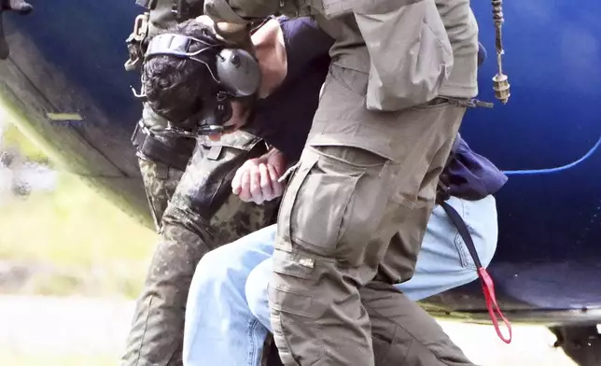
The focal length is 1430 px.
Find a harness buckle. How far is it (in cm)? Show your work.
Location: (136, 41)
Edge pixels: (130, 70), (144, 13)
Size in the image = √((144 - 130)² + (70 - 13)²) = 59 px
Real size ≈ 12.6 cm
Distance = focal length × real size / size in the image = 1430 × 12.6 / 59 = 305.4 cm
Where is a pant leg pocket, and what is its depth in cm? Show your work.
Location: (332, 203)
Edge pixels: (290, 250), (367, 151)
Size in the image = √((367 - 290)² + (250 - 151)²) = 125 px
Real size ≈ 21.9 cm
Distance = focal length × real size / size in the image = 1430 × 21.9 / 125 = 250.5 cm
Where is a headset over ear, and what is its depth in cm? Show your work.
Location: (224, 64)
Edge pixels: (152, 38), (260, 81)
Size in the image = √((260 - 152)² + (81 - 38)²) = 116 px
Real size ≈ 22.0 cm
Distance = focal length × real size / size in the image = 1430 × 22.0 / 116 = 271.2 cm
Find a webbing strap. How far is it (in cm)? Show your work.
Location: (481, 272)
Edge pixels: (441, 199), (509, 343)
Size in the image = √((509 - 441)² + (343 - 199)²) = 159 px
Real size ≈ 32.4 cm
Distance = focal length × real size / size in the image = 1430 × 32.4 / 159 = 291.4 cm
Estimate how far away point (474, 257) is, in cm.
291.8
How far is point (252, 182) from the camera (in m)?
2.886
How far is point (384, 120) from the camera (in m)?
2.521
